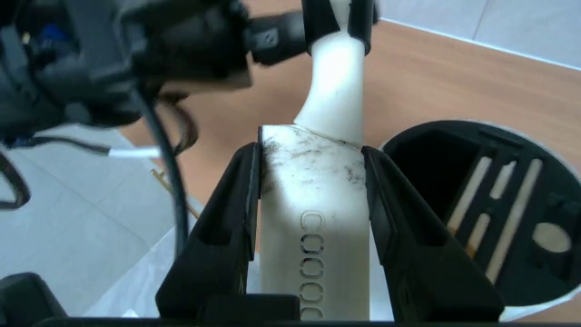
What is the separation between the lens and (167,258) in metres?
1.210

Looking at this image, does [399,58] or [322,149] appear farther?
[399,58]

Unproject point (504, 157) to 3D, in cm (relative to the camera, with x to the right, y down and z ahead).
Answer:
(17.1, -0.4, 23.5)

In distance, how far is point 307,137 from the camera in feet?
0.432

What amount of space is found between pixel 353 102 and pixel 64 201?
1.073 meters

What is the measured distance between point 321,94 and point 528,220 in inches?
7.20

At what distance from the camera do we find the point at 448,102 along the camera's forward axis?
1.811 feet

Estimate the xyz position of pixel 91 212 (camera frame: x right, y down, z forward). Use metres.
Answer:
(-0.669, 0.165, 0.994)

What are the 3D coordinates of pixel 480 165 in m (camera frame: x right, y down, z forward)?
(0.152, 0.002, 0.237)

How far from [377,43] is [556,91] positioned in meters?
0.350

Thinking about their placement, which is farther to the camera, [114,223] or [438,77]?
[114,223]

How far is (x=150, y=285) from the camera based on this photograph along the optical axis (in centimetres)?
116.2

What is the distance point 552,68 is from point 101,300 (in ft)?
5.146

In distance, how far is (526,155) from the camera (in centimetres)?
23.3

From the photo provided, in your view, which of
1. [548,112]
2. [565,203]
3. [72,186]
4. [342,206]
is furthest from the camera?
[72,186]

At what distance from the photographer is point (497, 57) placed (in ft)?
1.946

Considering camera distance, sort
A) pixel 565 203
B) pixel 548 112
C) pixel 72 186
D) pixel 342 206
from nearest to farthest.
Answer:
1. pixel 342 206
2. pixel 565 203
3. pixel 548 112
4. pixel 72 186

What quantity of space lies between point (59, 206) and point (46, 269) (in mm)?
237

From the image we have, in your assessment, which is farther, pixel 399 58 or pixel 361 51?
pixel 399 58

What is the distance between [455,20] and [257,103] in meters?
0.438

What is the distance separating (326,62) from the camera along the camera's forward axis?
0.462 feet

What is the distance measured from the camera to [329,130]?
0.437ft

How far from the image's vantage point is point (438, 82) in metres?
0.588
